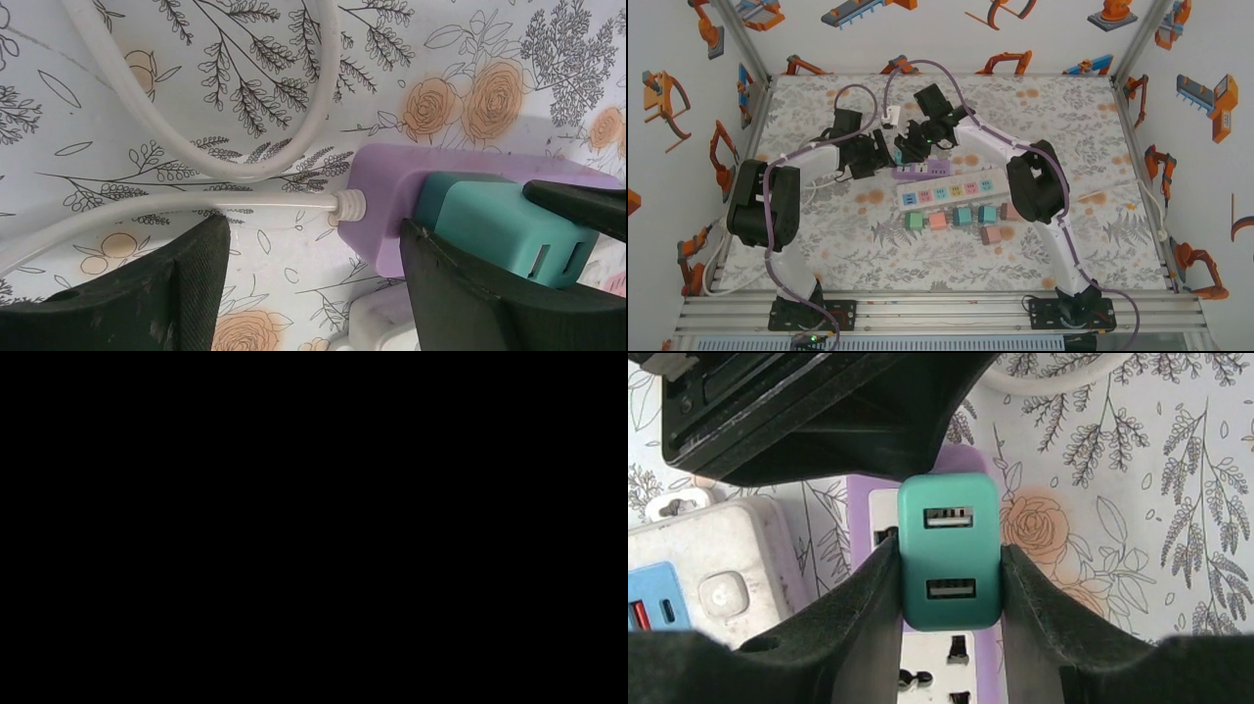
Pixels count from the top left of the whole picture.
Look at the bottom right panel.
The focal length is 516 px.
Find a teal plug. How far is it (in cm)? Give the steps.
Pixel: (950, 518)
Edges: (947, 475), (953, 629)
Apparent span = sqrt((953 - 947)**2 + (629 - 475)**2) = 154 px
Real span ~ 3.9 cm
Distance = focal length * real span / apparent span = 516 * 3.9 / 154 = 13.1 cm
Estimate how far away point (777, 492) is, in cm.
20.7
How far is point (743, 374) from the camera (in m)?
0.091
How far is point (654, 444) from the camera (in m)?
0.207
